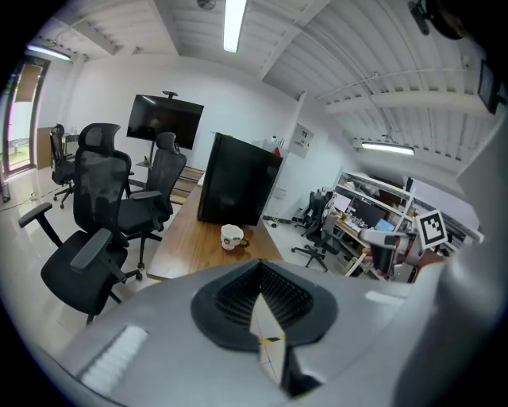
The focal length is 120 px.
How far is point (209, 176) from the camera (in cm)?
56.9
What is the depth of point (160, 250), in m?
0.37
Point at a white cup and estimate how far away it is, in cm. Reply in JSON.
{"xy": [235, 238], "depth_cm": 48.5}
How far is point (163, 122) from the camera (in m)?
1.36
